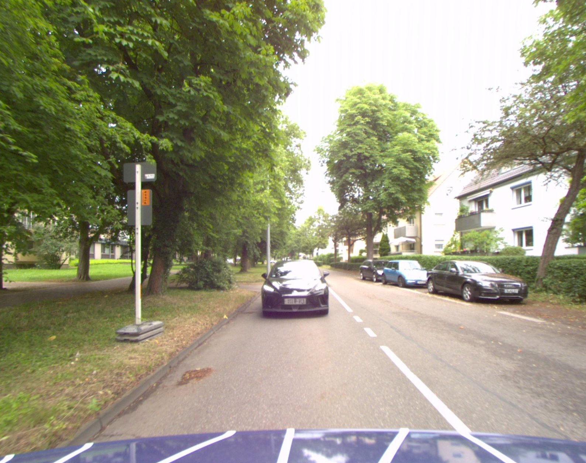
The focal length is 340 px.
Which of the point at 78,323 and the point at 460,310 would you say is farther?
the point at 460,310

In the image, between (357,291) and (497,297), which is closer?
(497,297)

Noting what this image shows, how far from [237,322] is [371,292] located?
8.64m

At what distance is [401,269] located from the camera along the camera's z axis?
19.4 m

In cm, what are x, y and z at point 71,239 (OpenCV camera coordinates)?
(-940, 36, 1429)

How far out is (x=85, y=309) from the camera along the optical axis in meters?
9.03

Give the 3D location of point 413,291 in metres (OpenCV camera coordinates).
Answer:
(5.77, 2.91, 15.98)

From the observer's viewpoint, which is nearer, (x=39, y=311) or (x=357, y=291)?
(x=39, y=311)

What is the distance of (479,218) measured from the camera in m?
27.3

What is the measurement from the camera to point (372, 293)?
1529 cm

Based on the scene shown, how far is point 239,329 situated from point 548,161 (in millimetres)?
13633

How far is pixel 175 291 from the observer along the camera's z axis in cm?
1439

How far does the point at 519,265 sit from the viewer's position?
12.6 m

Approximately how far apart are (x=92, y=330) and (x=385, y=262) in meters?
18.7

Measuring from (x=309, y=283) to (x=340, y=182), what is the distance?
1995 centimetres

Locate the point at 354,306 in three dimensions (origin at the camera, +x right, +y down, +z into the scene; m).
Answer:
(2.08, 2.56, 11.32)

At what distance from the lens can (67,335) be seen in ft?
21.3

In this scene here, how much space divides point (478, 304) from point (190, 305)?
9622 millimetres

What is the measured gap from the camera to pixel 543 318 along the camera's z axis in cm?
878

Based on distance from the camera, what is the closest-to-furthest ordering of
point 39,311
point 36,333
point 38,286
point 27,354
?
point 27,354
point 36,333
point 39,311
point 38,286

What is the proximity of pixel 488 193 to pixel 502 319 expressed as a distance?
20.0m

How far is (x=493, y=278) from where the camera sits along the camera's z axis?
11321 millimetres

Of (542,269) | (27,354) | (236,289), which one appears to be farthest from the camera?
(236,289)
